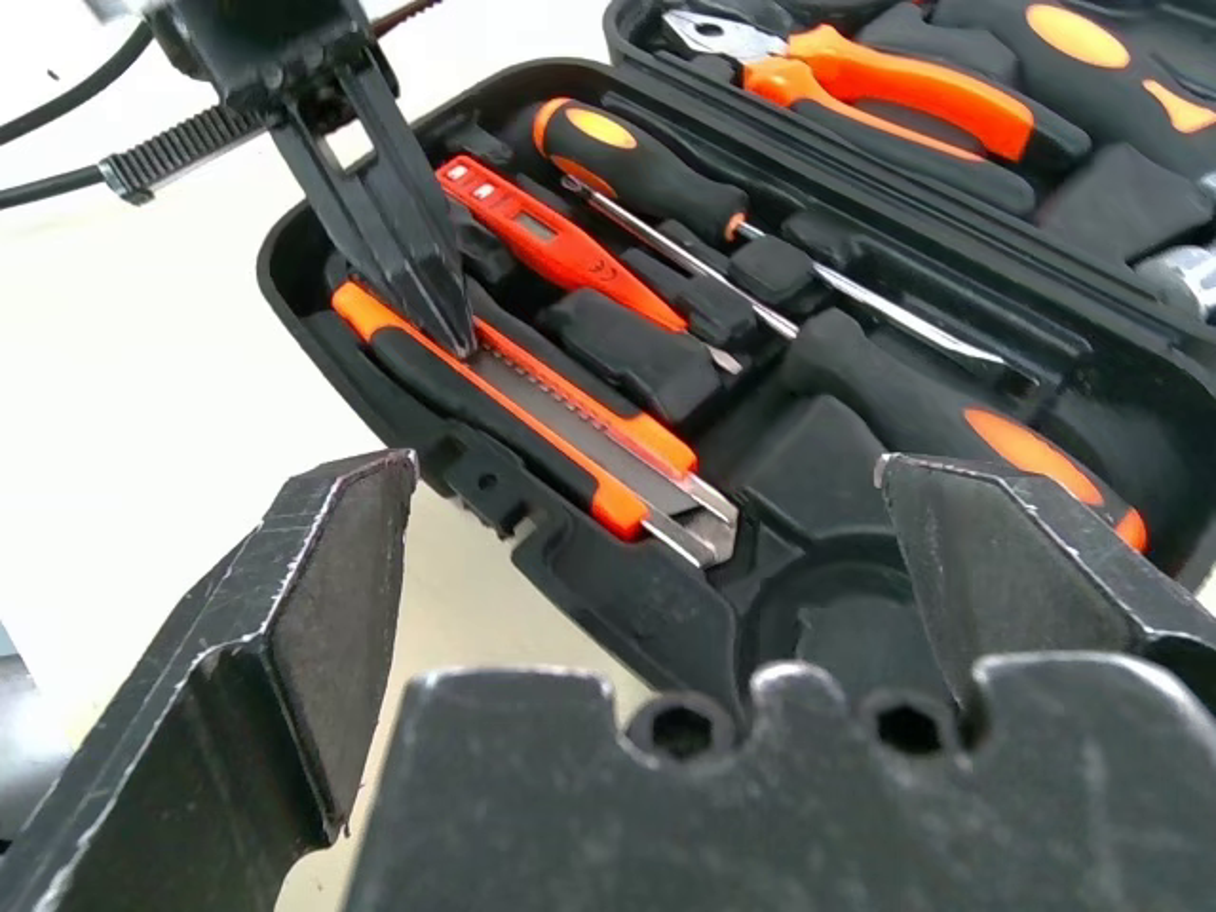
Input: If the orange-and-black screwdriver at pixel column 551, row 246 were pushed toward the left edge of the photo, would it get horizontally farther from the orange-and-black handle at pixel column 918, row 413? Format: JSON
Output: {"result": "yes"}
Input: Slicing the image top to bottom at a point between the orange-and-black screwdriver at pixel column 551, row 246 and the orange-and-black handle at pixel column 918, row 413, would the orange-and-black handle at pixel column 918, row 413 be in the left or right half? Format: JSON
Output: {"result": "right"}
